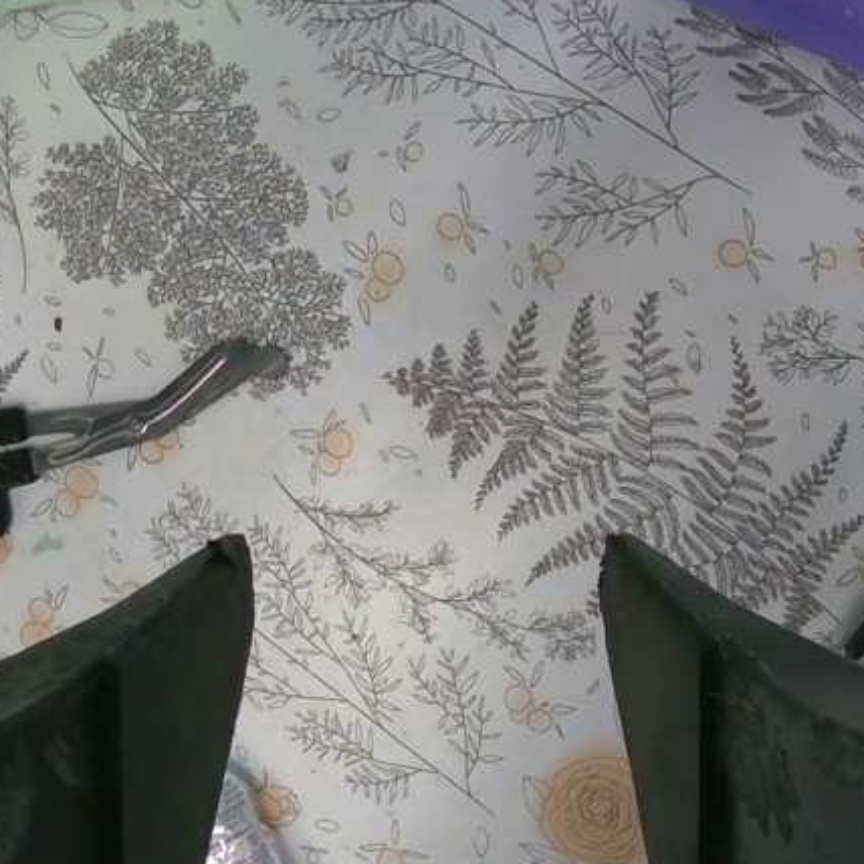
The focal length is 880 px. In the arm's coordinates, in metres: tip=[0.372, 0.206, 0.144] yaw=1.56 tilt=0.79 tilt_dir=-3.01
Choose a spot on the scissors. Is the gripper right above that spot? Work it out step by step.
Scissors: pixel (110, 428)
Spot straight below the gripper: (491, 459)
Offset right in the image ≈ -0.132 m
Offset up in the image ≈ 0.010 m
Image right, in the arm's axes = (cos(yaw), sin(yaw)) = (cos(1.56), sin(1.56)) = (0.011, 1.000)
Image up, in the arm's axes = (-sin(yaw), cos(yaw)) = (-1.000, 0.011)
Move = offset right × image right + offset up × image up = -0.132 × (0.011, 1.000) + 0.010 × (-1.000, 0.011) = (-0.011, -0.132) m
New position = tip + move = (0.372, 0.206) + (-0.011, -0.132) = (0.361, 0.074) m
Length of the move = √((-0.011)² + (-0.132)²) = 0.132 m
Lined up (within 0.02 m)? 0.132 ≥ 0.02, so no
